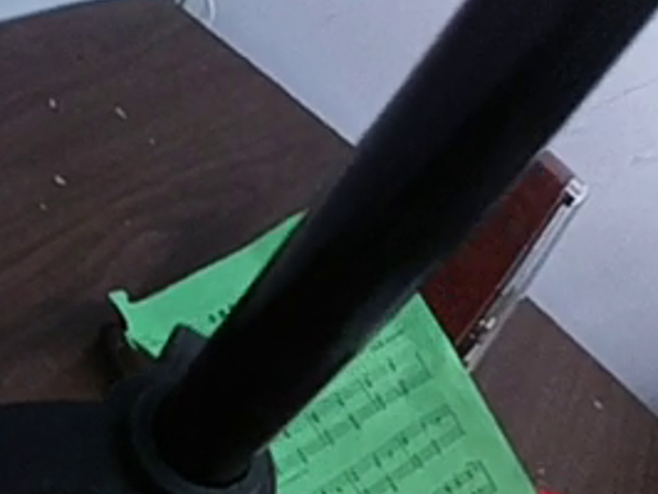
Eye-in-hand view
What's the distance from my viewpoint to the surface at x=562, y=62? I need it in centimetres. ~8.7 centimetres
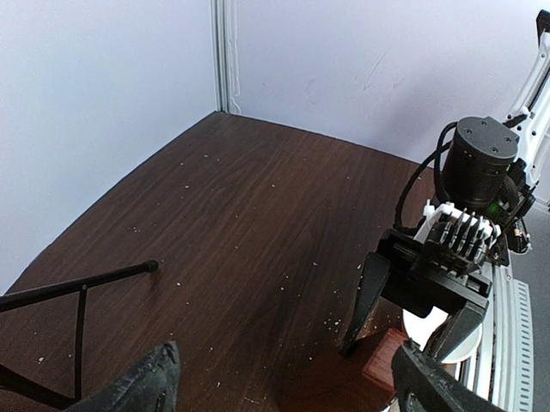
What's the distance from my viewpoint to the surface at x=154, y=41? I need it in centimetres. ~51.7 centimetres
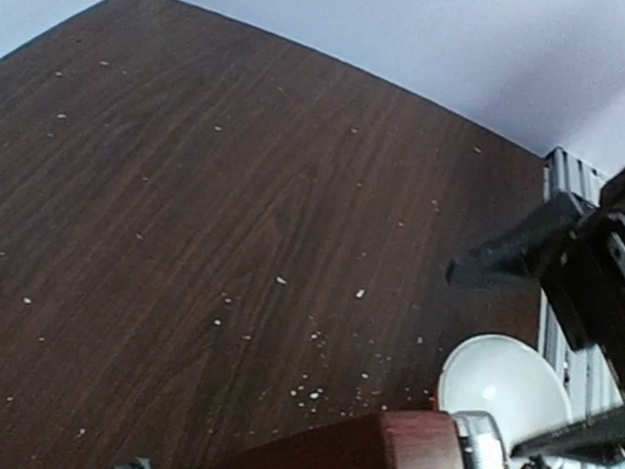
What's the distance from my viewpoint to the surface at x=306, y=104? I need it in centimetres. ~56.5 centimetres
